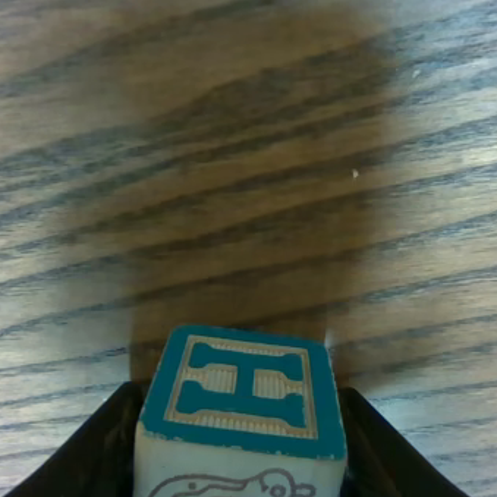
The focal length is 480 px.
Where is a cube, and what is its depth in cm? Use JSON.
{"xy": [241, 440], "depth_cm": 6.6}
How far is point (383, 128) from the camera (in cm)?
7.8
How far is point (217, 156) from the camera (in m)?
0.080
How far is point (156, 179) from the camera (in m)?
0.082
